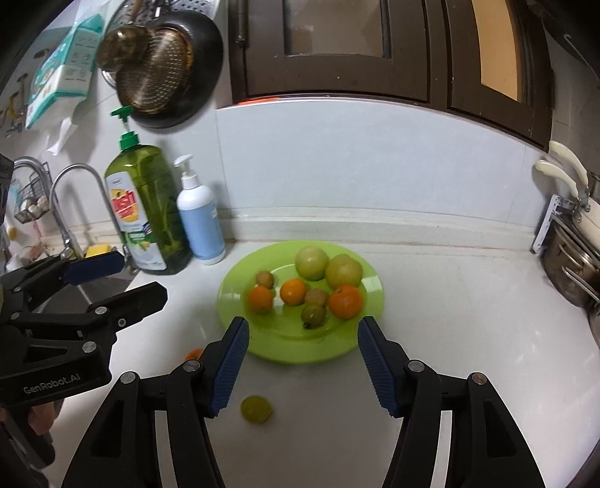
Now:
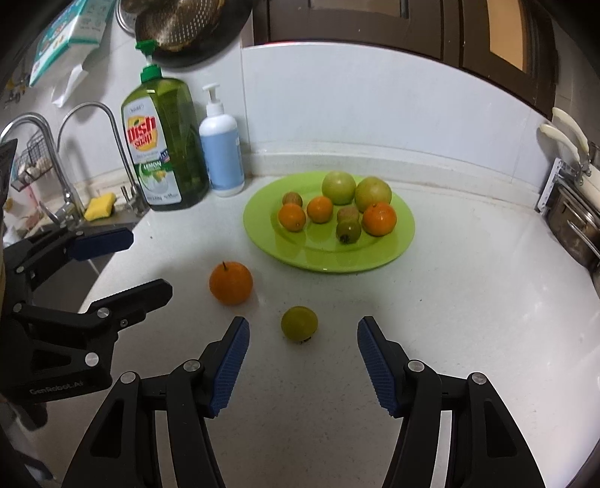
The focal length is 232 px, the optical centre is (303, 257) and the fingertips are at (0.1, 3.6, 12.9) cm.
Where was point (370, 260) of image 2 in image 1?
[331, 350]
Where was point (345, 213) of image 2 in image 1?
[312, 298]
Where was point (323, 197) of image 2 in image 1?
[293, 279]
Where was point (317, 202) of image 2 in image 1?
[287, 286]
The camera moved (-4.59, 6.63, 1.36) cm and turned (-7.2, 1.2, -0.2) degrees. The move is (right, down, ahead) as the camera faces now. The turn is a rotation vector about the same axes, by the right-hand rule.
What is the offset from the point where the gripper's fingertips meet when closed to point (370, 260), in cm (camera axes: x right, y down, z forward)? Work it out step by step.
In image 1: (331, 350)
Lens distortion: too large to triangulate
Depth by eye ≈ 23.0 cm
Right of the camera ≈ 6.9 cm
Down from the camera ≈ 0.3 cm
Offset = (right, down, depth) - fingertips = (6.9, 0.3, 23.0) - (0.1, 3.6, 12.9) = (6.8, -3.3, 10.1) cm
Would the fingertips close on that exact spot? no
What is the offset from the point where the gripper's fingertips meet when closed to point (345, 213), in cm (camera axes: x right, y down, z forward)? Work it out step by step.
In image 1: (312, 298)
Lens distortion: small
Corrected for the turn = (312, 298) rotated by (7.2, -1.2, 0.2) degrees = (307, 268)
Disparity in y = 268 - 213 = 55 px
Pixels from centre = 268 - 257 = 11 px
Depth = (focal length · move down - pixels from centre · move ahead) / disparity = (232 · 6.63 - 11 · 1.36) / 55 = (1538.16 - 14.96) / 55 = 1523.2 / 55 = 27.7 cm
Right of the camera ≈ 5.2 cm
Down from the camera ≈ -5.5 cm
Offset = (right, down, depth) - fingertips = (5.2, -5.5, 27.7) - (0.1, 3.6, 12.9) = (5.1, -9.1, 14.8) cm
Would the fingertips close on that exact spot? no
